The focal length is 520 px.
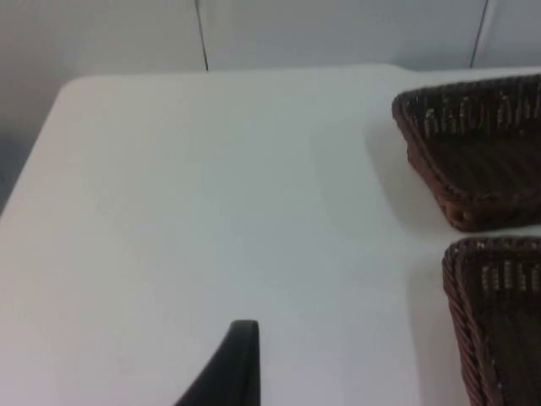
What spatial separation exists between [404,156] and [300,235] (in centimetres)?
18.1

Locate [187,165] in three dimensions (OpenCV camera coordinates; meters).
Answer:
(-0.106, -0.057, 0.630)

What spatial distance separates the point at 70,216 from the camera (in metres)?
0.576

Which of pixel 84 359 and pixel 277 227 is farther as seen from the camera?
pixel 277 227

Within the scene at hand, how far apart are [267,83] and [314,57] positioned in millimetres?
82

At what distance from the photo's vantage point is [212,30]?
0.736 m

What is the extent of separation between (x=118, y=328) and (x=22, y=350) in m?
0.084

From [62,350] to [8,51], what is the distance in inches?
19.85

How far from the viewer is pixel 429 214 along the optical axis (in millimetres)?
560

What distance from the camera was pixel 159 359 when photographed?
0.452 meters

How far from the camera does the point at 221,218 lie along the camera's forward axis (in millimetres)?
566

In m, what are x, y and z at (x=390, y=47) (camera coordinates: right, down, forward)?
(0.170, -0.241, 0.763)

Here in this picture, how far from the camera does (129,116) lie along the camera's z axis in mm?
705

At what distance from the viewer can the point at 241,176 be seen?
0.613 metres

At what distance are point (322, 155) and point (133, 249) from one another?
251mm

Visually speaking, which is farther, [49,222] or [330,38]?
[330,38]

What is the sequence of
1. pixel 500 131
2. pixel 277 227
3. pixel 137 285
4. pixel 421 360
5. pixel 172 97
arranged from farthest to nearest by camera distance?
pixel 172 97 > pixel 500 131 > pixel 277 227 > pixel 137 285 > pixel 421 360

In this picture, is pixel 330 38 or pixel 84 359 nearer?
pixel 84 359

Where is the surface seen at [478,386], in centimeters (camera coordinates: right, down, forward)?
(3.4, 2.8, 8.6)

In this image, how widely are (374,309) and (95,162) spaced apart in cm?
38.1

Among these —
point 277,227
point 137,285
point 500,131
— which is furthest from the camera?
point 500,131

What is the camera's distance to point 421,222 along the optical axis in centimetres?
55.3

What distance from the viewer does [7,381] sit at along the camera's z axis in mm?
442
